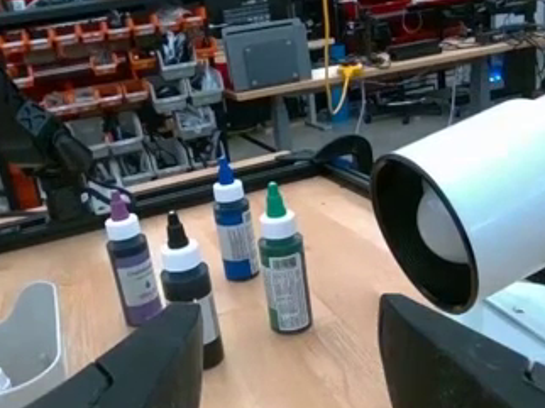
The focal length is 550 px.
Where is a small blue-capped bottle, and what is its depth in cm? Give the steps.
Location: (231, 204)
Edge pixels: (224, 157), (243, 280)
Apparent size = √((243 − 224)² + (280 − 157)²) = 124 px
Real size ≈ 12.0 cm
Distance from the camera = focal length × real size ÷ apparent size = 550 × 12.0 ÷ 124 = 53.2 cm
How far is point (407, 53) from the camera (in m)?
2.891
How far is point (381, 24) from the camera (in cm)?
317.2
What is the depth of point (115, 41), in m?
2.267
